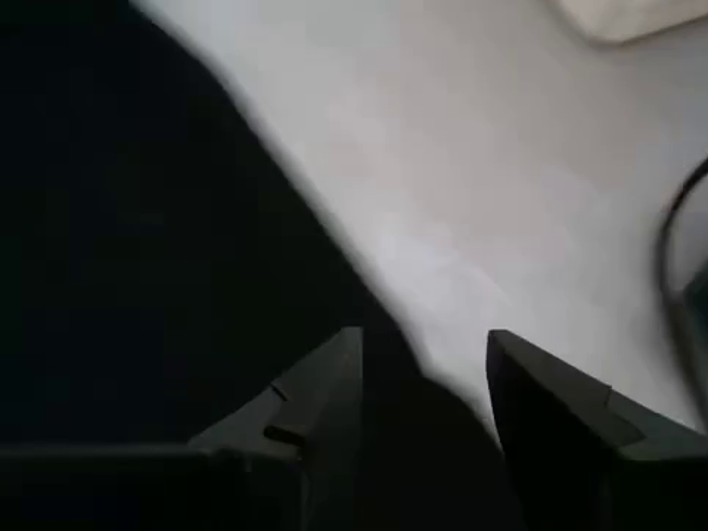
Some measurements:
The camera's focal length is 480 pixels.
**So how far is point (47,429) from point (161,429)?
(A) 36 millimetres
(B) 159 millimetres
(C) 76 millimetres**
A

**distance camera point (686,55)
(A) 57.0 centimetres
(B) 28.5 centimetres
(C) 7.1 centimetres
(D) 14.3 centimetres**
B

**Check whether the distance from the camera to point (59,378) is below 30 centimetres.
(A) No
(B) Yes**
B

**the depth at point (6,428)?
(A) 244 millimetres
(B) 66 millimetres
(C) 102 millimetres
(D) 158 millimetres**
D

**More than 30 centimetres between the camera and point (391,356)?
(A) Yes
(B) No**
B

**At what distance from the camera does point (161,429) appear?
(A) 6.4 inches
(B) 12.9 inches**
A

